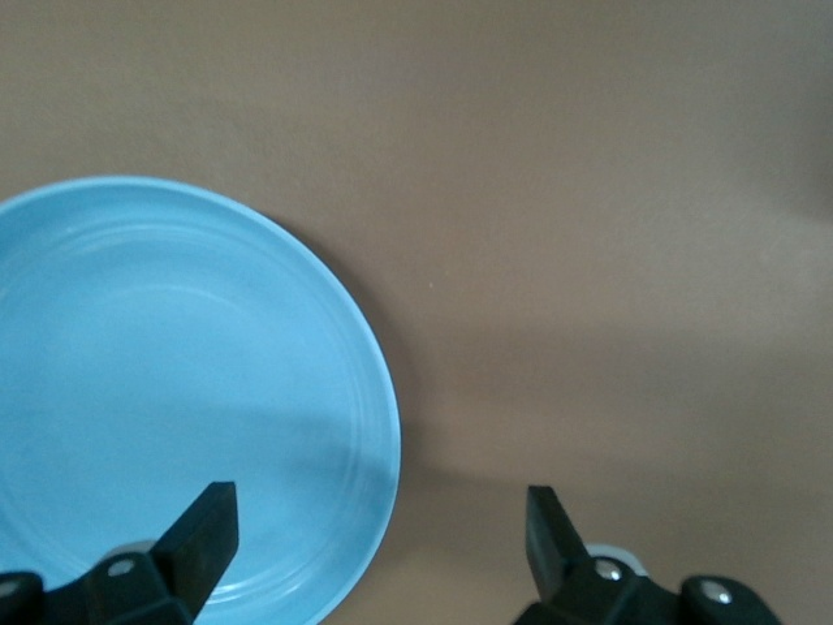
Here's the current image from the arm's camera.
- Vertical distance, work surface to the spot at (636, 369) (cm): 0
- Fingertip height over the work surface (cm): 5
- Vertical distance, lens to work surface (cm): 21
